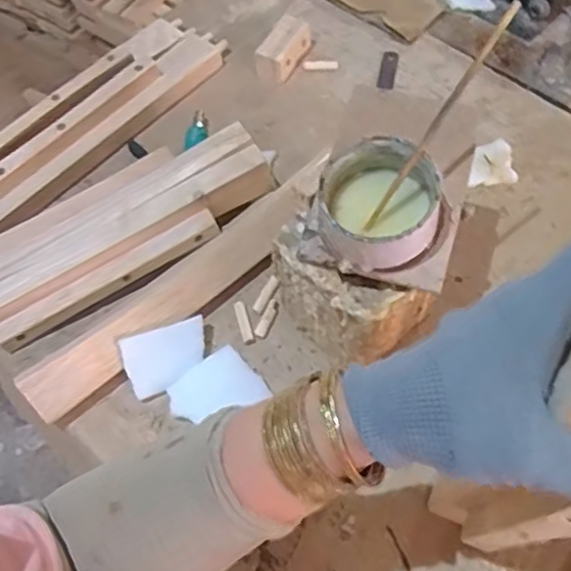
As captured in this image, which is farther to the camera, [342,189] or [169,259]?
[169,259]

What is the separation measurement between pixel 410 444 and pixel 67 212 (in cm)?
49.0

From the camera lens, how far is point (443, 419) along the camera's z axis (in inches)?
9.32

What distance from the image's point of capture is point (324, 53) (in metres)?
0.799

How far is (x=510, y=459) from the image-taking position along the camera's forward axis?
0.226 meters

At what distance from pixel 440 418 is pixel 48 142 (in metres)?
0.577

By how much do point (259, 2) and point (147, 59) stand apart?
202 mm

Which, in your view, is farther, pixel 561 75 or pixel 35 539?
pixel 561 75

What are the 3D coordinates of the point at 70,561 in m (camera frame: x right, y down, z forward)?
(-0.110, 0.142, 0.334)

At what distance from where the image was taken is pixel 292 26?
789 mm

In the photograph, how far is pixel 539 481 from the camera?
8.87 inches

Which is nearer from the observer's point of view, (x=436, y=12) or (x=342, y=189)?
(x=342, y=189)

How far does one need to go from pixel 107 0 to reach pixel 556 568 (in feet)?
5.598

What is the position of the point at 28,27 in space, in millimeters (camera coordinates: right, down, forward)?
(-772, -775, 1960)

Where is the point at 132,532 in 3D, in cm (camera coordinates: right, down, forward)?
(-7.6, 12.3, 32.1)

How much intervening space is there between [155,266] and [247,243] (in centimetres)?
9.5

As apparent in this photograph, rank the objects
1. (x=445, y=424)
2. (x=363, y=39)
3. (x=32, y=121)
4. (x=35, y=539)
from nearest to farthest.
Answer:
(x=445, y=424)
(x=35, y=539)
(x=32, y=121)
(x=363, y=39)

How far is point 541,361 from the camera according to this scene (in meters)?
0.229

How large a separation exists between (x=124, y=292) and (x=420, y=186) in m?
0.313

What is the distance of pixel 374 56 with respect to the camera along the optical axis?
0.791 m

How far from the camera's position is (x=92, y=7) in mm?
1730

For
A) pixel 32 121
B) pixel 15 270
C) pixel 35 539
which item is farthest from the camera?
pixel 32 121

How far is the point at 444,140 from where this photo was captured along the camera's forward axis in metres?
0.494
